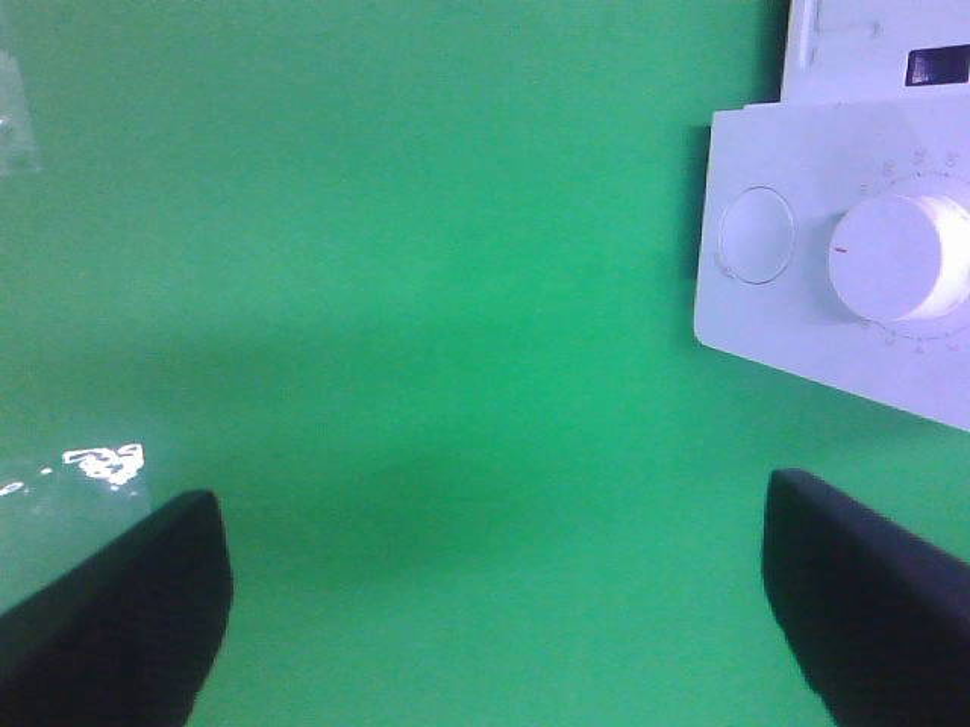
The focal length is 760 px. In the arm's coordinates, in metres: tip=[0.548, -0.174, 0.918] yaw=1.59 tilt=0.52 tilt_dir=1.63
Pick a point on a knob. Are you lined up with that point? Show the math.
Knob: at (901, 246)
Going straight down, the gripper lands at: (244, 295)
Gap right in the image: about 0.150 m
Gap up in the image: about 0.023 m
Image right, in the arm's axes = (cos(yaw), sin(yaw)) = (cos(1.59), sin(1.59)) = (-0.019, 1.000)
Image up, in the arm's axes = (-sin(yaw), cos(yaw)) = (-1.000, -0.019)
Move = gap right * image right + gap up * image up = 0.150 * (-0.019, 1.000) + 0.023 * (-1.000, -0.019) = (-0.026, 0.150) m
Goal = tip + move = (0.548, -0.174) + (-0.026, 0.150) = (0.522, -0.024) m
Distance to move = sqrt((-0.026)^2 + 0.150^2) = 0.152 m
Lined up (within 0.02 m)? 0.152 >= 0.02, so no
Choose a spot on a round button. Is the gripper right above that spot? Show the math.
Round button: at (755, 241)
Going straight down, the gripper lands at: (244, 295)
Gap right in the image: about 0.167 m
Gap up in the image: about 0.011 m
Image right, in the arm's axes = (cos(yaw), sin(yaw)) = (cos(1.59), sin(1.59)) = (-0.019, 1.000)
Image up, in the arm's axes = (-sin(yaw), cos(yaw)) = (-1.000, -0.019)
Move = gap right * image right + gap up * image up = 0.167 * (-0.019, 1.000) + 0.011 * (-1.000, -0.019) = (-0.014, 0.167) m
Goal = tip + move = (0.548, -0.174) + (-0.014, 0.167) = (0.534, -0.007) m
Distance to move = sqrt((-0.014)^2 + 0.167^2) = 0.168 m
Lined up (within 0.02 m)? 0.168 >= 0.02, so no
